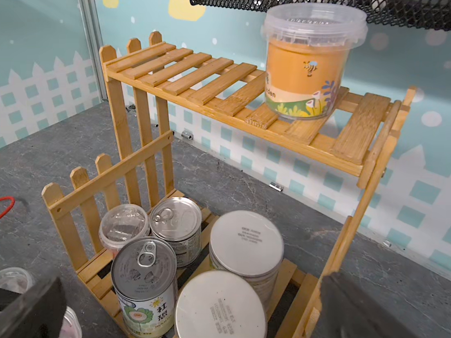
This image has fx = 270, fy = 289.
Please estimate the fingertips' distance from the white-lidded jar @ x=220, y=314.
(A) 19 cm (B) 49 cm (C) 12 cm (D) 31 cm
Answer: (A) 19 cm
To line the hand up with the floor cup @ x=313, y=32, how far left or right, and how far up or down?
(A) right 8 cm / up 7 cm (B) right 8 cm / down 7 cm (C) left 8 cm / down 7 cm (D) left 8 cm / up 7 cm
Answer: (A) right 8 cm / up 7 cm
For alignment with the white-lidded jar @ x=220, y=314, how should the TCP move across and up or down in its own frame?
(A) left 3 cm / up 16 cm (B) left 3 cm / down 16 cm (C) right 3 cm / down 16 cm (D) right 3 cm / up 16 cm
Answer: (C) right 3 cm / down 16 cm
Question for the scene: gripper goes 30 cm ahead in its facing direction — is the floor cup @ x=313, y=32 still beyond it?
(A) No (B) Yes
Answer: (A) No
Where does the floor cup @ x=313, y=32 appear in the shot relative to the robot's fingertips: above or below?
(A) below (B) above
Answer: (B) above
